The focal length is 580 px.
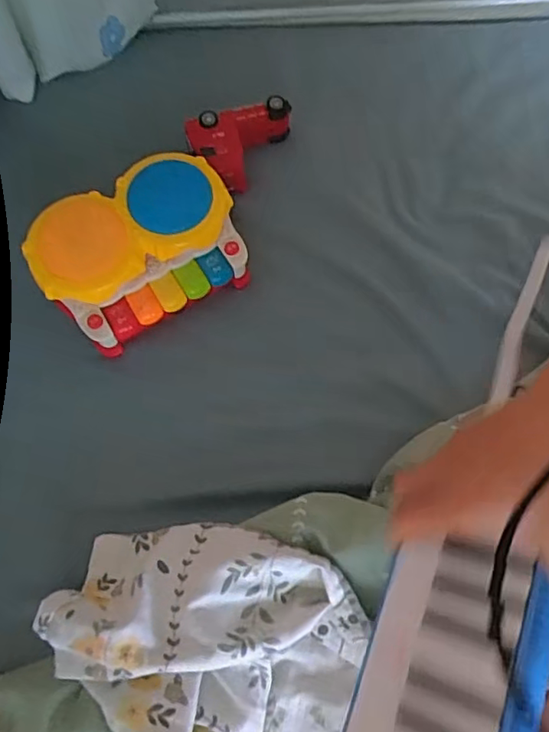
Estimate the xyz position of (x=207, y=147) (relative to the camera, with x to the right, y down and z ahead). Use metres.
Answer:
(-0.072, -0.236, 0.631)

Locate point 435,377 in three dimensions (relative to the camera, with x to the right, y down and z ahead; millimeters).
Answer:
(163, 12, 590)

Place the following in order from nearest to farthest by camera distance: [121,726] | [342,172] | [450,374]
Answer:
[121,726]
[450,374]
[342,172]

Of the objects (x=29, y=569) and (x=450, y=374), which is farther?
(x=450, y=374)

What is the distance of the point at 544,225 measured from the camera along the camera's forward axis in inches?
25.29

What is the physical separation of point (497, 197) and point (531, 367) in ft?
0.675

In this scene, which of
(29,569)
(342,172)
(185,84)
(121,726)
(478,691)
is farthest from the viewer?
(185,84)

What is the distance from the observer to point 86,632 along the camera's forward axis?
447mm

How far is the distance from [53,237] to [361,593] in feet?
1.400

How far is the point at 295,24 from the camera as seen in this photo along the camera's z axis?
0.763 m

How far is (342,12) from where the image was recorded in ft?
2.505

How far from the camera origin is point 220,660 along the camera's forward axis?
1.484 ft

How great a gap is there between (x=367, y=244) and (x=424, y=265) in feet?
0.216

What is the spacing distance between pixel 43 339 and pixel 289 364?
0.254 metres

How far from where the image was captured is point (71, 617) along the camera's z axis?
45.4cm

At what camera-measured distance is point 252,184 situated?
25.79 inches

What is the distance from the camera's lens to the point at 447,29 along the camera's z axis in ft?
2.534

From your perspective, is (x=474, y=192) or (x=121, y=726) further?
(x=474, y=192)

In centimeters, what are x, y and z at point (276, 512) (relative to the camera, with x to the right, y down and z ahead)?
(0.2, 13.0, 51.5)

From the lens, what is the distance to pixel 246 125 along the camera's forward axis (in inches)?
25.34

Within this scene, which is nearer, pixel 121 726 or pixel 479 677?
pixel 479 677

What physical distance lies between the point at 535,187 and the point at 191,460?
496 mm

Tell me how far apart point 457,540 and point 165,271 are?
0.381 m
